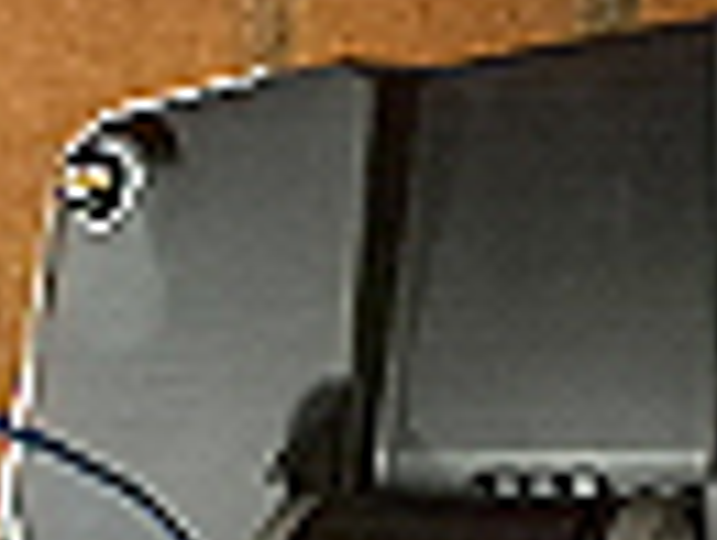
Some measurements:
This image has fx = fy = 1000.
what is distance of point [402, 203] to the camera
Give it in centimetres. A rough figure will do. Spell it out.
fifty-five centimetres

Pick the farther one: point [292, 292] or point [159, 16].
point [159, 16]

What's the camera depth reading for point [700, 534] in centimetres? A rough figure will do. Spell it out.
thirty-five centimetres

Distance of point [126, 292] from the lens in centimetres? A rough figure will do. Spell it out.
sixty-one centimetres

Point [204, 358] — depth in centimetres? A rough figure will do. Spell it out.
fifty-six centimetres

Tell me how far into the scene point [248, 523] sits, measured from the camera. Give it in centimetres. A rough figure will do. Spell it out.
fifty-two centimetres

